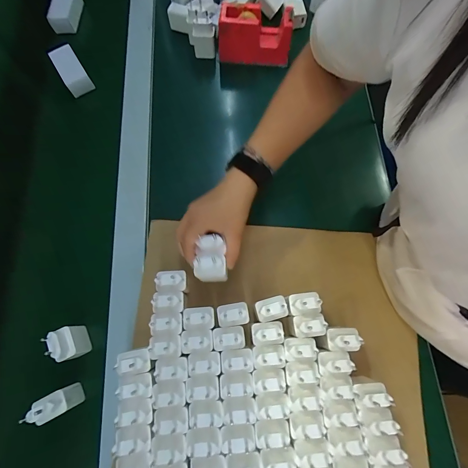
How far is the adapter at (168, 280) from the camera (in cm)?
35.5
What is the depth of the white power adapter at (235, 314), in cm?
34.1
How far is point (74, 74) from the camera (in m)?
0.51
